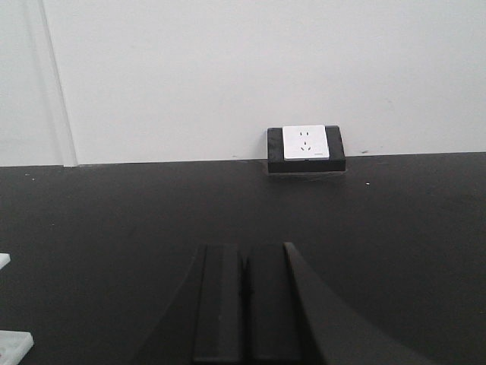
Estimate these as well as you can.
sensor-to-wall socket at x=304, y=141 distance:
729 mm
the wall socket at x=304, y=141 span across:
83 mm
